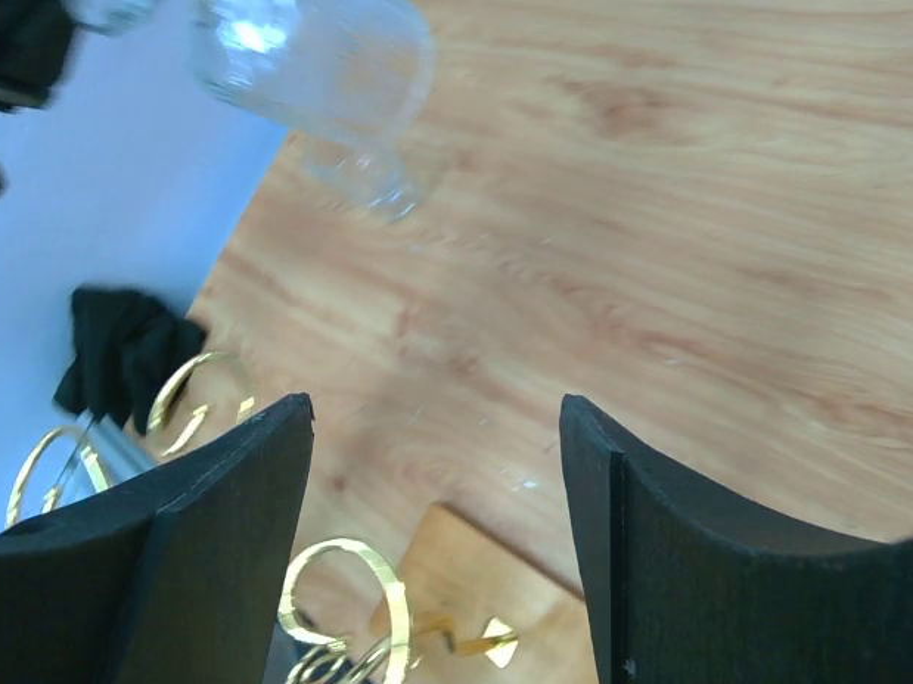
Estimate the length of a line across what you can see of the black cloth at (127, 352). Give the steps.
True span ≈ 15.5 cm
Edges: (108, 416), (146, 293)
Apparent span = √((146 - 108)² + (416 - 293)²) = 129 px
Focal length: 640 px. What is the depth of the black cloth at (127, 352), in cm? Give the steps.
Depth = focal length × true span / apparent span = 640 × 15.5 / 129 = 76.9 cm
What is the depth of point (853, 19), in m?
0.511
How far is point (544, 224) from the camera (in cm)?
59.2
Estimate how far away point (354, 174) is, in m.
0.666
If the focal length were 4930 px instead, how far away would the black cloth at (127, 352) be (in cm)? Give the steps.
Depth = focal length × true span / apparent span = 4930 × 15.5 / 129 = 592.4 cm
